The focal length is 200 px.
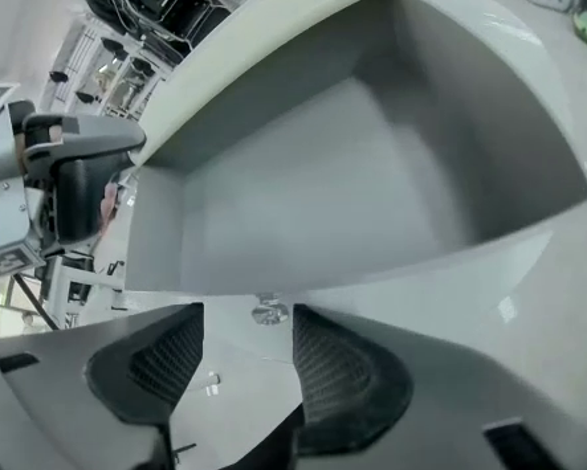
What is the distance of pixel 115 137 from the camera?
0.112m

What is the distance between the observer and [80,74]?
101.2 centimetres

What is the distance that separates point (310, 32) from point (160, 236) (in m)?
0.203

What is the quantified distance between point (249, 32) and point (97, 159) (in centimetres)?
16.8

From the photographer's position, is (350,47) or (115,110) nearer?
(350,47)

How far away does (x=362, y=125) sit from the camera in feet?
0.398

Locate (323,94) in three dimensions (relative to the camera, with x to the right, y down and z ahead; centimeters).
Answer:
(2.8, -10.6, 13.4)

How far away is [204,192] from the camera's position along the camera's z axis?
0.179 m

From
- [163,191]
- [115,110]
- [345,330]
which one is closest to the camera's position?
[345,330]

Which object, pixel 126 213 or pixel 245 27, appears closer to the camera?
pixel 245 27

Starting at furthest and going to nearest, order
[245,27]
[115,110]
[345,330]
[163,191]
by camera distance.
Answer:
[115,110] → [163,191] → [245,27] → [345,330]

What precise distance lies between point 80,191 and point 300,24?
201 millimetres

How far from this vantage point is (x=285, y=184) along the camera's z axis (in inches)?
5.58

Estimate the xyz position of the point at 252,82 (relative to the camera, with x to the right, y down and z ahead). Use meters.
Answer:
(-0.024, -0.102, 0.109)

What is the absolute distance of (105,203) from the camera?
5.13 inches

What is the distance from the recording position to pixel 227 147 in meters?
0.170

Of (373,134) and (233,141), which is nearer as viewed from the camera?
(373,134)

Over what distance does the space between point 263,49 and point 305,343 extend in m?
0.162

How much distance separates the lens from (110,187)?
133 millimetres

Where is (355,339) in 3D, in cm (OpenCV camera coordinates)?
(2.5, 4.0, 7.5)

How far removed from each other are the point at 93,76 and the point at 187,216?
3278 millimetres

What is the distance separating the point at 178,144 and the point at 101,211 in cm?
9.7

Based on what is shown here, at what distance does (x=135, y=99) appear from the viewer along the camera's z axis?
1.829 meters
